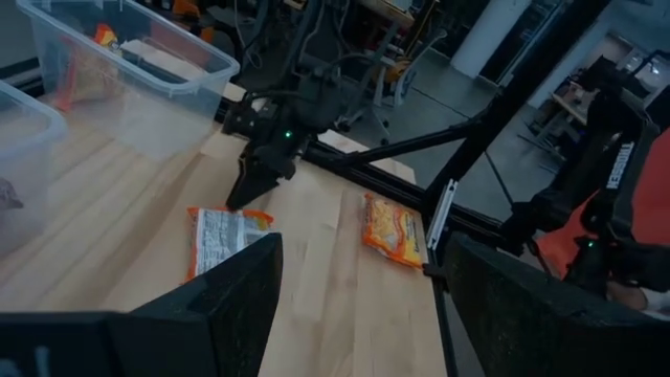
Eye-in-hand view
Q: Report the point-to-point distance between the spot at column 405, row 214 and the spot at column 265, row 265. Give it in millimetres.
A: Best guess: 615 mm.
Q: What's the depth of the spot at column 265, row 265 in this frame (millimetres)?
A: About 87 mm.
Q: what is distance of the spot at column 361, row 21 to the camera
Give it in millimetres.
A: Somewhere near 2668 mm.
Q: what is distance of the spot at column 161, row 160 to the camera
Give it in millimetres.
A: About 547 mm from the camera.
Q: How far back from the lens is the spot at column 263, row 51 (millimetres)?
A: It's roughly 3368 mm from the lens.
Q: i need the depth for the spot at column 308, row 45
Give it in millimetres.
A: 516 mm.
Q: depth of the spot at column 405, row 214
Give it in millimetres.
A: Approximately 682 mm.
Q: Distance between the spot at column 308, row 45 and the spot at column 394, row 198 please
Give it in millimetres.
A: Roughly 394 mm.
